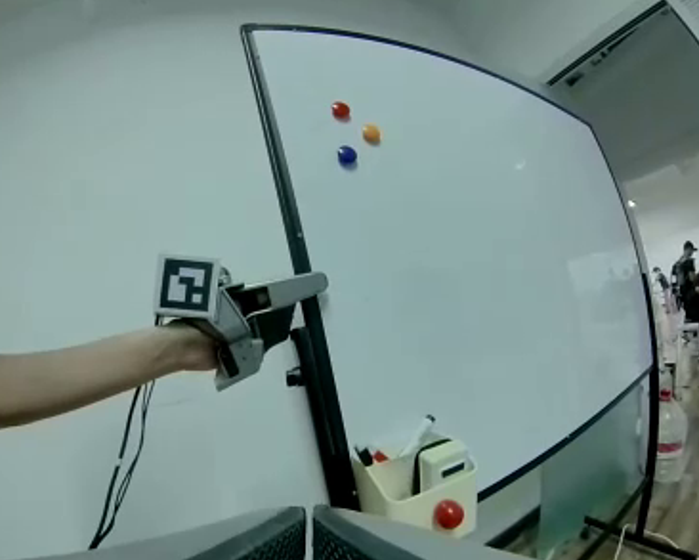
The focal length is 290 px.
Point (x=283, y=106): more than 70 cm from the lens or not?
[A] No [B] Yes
A
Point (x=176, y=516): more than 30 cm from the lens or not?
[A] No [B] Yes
B
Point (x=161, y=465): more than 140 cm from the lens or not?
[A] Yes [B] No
B
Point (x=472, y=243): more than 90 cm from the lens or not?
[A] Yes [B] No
B
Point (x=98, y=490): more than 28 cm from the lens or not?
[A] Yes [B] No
A
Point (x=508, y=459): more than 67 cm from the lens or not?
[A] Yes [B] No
B
